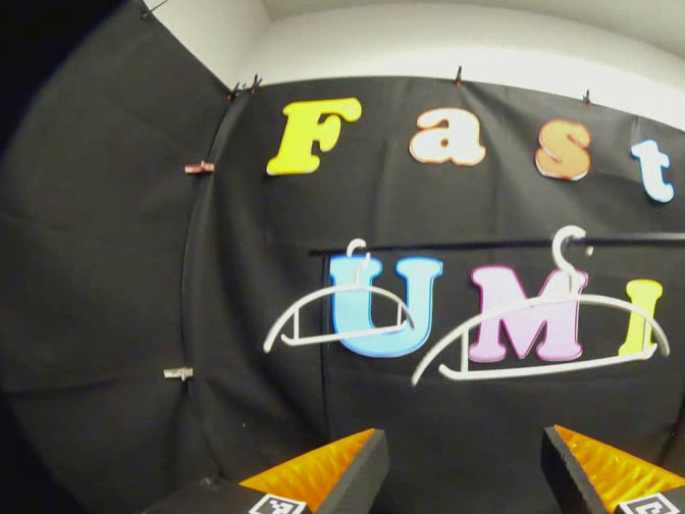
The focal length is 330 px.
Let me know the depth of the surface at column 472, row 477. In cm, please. 51.8 centimeters
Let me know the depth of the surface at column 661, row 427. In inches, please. 14.8 inches
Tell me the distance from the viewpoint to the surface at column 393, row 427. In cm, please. 57.9 centimeters
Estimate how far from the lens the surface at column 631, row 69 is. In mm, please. 577 millimeters
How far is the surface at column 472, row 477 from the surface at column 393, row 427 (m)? 0.228 meters
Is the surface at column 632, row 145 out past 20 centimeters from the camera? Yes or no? yes
